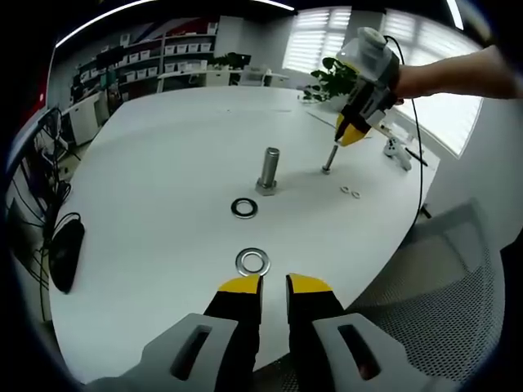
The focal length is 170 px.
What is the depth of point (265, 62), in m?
3.99
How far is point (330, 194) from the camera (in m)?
0.28
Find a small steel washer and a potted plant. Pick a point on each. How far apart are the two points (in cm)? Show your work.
Small steel washer: at (257, 252), depth ≈ 18.8 cm
Potted plant: at (337, 82), depth ≈ 75.8 cm
Offset in the image plane ≈ 81.5 cm
Depth offset = 75.8 - 18.8 = 57.0 cm
Straight-line distance = sqrt(offset in the image plane^2 + depth offset^2) = sqrt(81.5^2 + 57.0^2) = 99.5 cm
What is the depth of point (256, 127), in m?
0.44
